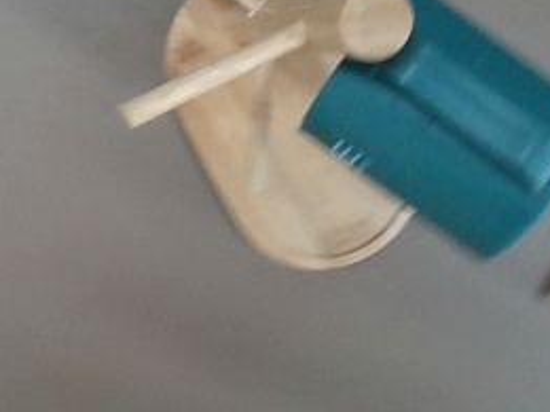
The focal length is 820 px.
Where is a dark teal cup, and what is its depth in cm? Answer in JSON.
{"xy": [451, 125], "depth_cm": 29.6}
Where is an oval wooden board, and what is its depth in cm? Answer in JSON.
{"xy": [320, 216], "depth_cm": 56.7}
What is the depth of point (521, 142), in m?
0.289
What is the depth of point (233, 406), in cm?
60.1
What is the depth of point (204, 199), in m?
0.568
